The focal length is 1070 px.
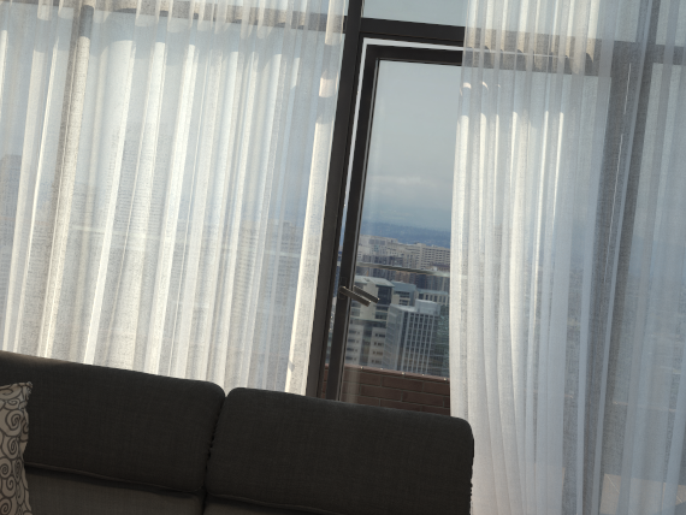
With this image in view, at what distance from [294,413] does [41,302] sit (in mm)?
1984

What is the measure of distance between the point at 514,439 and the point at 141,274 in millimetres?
1622

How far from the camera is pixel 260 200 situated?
14.5 feet

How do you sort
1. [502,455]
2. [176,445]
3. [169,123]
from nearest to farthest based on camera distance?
[176,445] → [502,455] → [169,123]

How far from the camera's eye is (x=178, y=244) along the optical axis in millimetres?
4319

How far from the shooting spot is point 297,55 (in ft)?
14.3

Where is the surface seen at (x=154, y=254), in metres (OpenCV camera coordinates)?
(-0.76, -0.01, 4.28)

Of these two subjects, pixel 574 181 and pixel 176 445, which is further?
pixel 574 181

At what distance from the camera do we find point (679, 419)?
4.22 meters

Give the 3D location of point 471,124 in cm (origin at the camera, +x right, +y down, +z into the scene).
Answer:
(49, -51, 413)

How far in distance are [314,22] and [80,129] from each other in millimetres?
1056

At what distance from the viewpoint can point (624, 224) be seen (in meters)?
4.30

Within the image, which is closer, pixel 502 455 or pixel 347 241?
pixel 502 455

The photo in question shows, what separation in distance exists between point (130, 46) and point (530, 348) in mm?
2030

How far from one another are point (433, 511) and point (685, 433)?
2013 millimetres

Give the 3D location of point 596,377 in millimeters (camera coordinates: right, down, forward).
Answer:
(960, 452, 4208)

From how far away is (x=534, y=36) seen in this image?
4275 millimetres

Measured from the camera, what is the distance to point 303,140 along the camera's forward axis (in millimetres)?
4256

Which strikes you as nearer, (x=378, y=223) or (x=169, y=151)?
(x=169, y=151)

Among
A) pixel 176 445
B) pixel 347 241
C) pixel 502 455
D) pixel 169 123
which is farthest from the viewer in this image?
pixel 347 241

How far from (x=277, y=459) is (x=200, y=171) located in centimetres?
188

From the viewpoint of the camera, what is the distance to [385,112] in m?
4.70

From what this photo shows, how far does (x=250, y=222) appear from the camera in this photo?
438cm
